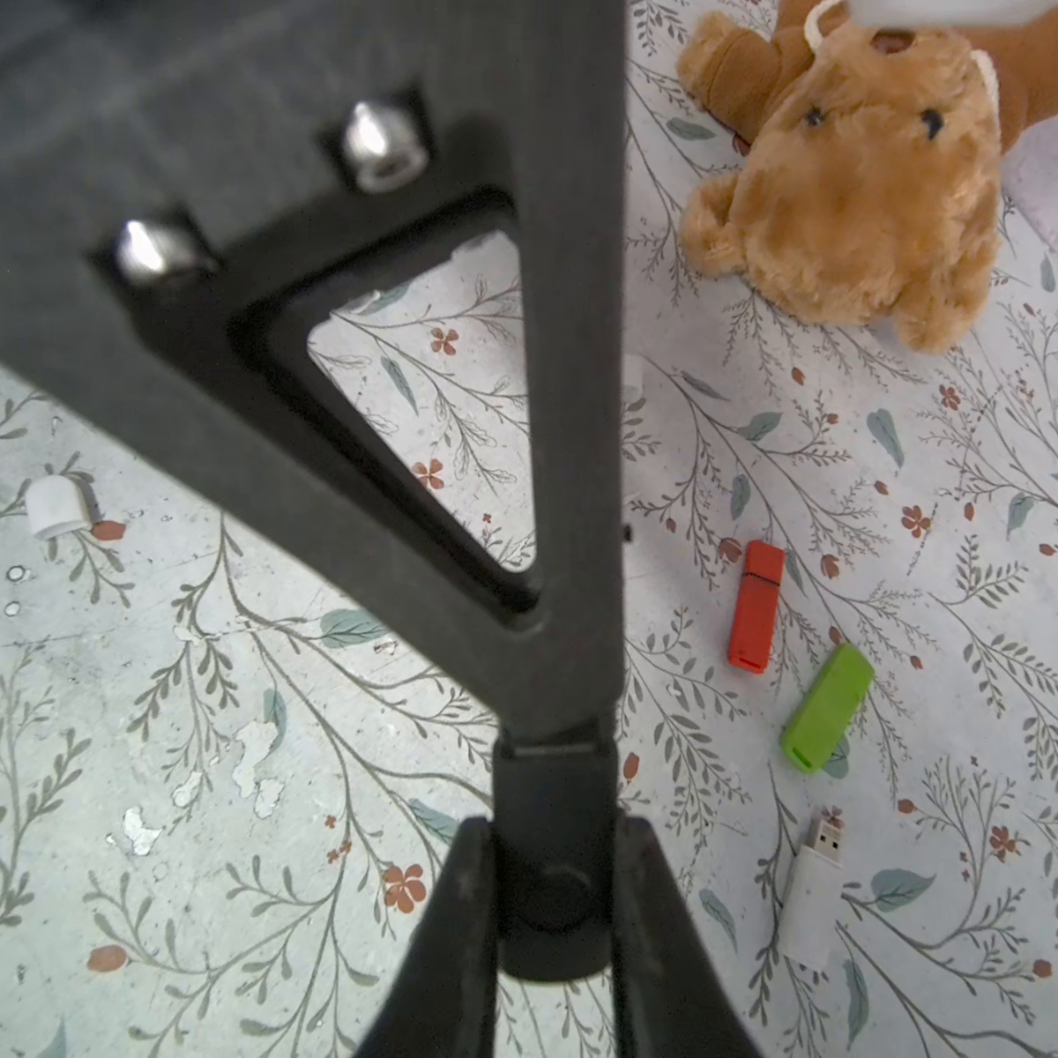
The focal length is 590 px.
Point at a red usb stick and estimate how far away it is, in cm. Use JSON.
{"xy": [764, 560], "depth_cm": 27.5}
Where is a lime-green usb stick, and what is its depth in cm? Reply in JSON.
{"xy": [823, 718], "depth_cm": 25.9}
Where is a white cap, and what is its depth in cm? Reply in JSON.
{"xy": [59, 512], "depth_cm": 21.4}
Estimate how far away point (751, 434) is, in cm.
30.2
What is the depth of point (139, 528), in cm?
22.5
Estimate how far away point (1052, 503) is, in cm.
33.7
